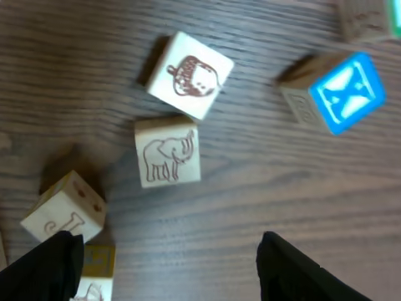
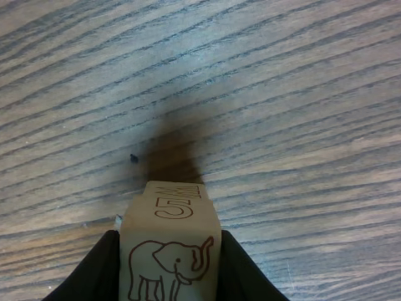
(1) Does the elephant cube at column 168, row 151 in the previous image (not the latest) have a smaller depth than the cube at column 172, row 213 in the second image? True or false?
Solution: False
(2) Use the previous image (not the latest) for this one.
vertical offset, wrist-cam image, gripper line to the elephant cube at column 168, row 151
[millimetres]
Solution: up 13
